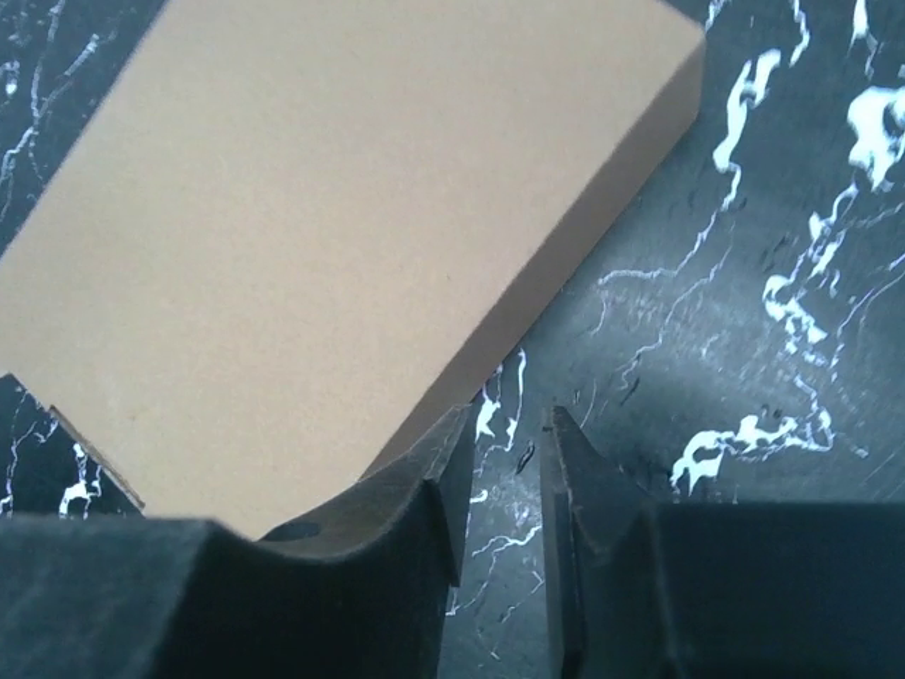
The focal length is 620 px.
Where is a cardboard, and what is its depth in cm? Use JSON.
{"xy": [357, 166], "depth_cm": 21.8}
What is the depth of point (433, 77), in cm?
21.3
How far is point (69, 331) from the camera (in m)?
0.240
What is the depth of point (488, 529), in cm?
26.6
